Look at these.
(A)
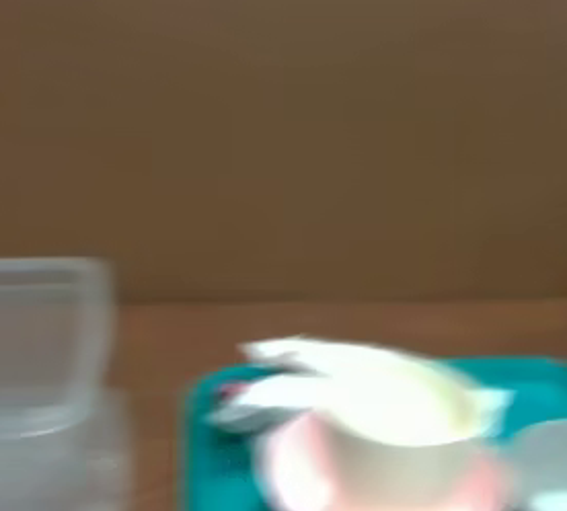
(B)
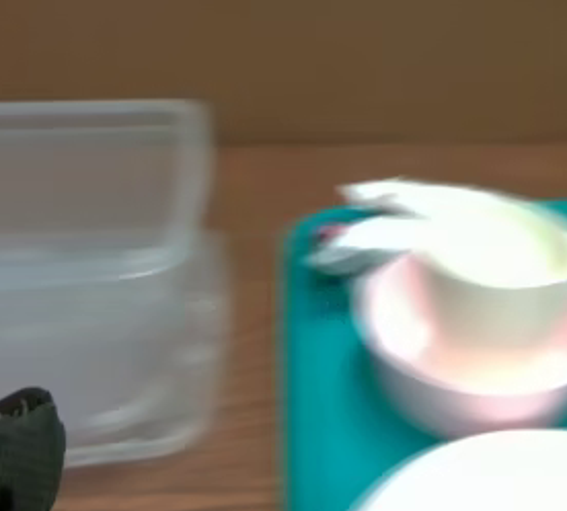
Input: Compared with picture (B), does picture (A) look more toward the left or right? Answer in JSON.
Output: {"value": "right"}
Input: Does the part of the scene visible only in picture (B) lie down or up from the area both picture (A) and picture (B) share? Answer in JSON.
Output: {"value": "down"}
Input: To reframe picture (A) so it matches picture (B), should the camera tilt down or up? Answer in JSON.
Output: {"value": "down"}
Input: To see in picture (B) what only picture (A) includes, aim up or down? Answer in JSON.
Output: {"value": "up"}
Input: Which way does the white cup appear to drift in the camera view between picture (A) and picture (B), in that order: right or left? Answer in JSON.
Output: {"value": "right"}
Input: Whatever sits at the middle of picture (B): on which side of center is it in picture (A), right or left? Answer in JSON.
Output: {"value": "left"}
